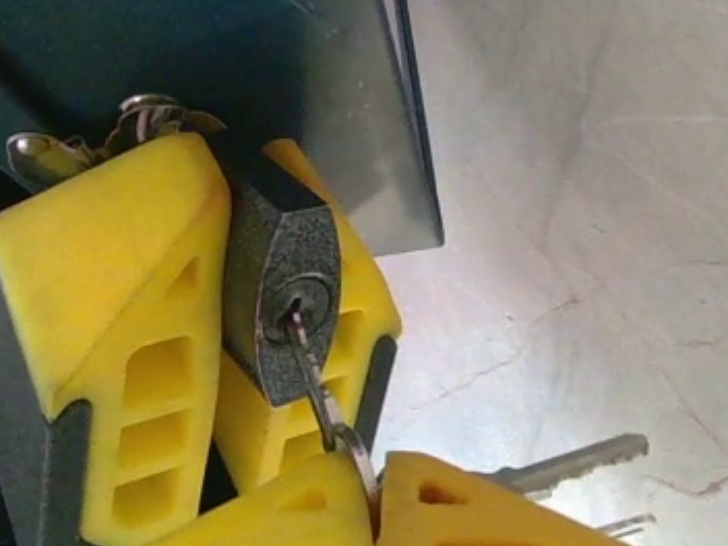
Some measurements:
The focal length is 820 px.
<question>Out of the padlock @ 284,278 and the point at 491,286, which one is the farther away?</question>
<answer>point at 491,286</answer>
<question>Assess if the point at 149,321 is at a larger distance from the camera than the point at 513,36.</question>
<answer>nope</answer>
<question>Between the point at 180,404 and the point at 393,431, which is further from where the shot was taken?</question>
<answer>point at 393,431</answer>
<question>The point at 226,331 — depth (inches)? Leave out the unit.</question>
<answer>4.9</answer>
<question>What's the z-distance of the point at 209,67 from the camera (inches)? Leave out the unit.</question>
<answer>4.8</answer>
<question>How far from the padlock @ 284,278 is the point at 180,404 (inches)? Leave out the unit.</question>
<answer>1.0</answer>
